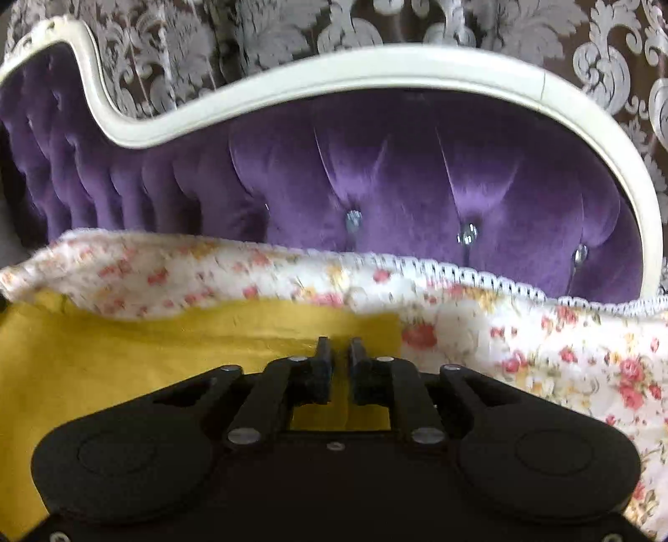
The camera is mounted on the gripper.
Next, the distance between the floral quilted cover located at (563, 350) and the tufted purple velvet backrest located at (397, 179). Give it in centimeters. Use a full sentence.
The segment joining the floral quilted cover located at (563, 350) and the tufted purple velvet backrest located at (397, 179) has a length of 17.4 centimeters.

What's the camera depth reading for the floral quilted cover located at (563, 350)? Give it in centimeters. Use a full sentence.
The picture puts the floral quilted cover located at (563, 350) at a depth of 16.7 centimeters.

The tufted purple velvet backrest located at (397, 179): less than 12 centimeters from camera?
Nope.

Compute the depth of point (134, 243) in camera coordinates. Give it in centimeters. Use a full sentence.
The camera is separated from point (134, 243) by 31.9 centimeters.

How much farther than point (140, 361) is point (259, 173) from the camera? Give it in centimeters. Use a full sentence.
The range offset of point (259, 173) beyond point (140, 361) is 9.8 centimeters.

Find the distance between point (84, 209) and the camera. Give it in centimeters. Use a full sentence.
From the look of it, point (84, 209) is 41.4 centimeters from the camera.

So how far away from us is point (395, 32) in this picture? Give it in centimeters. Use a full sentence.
Point (395, 32) is at a depth of 20.7 centimeters.

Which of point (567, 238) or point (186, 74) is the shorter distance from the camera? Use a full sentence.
Of the two, point (567, 238) and point (186, 74), the one nearest the camera is point (567, 238).

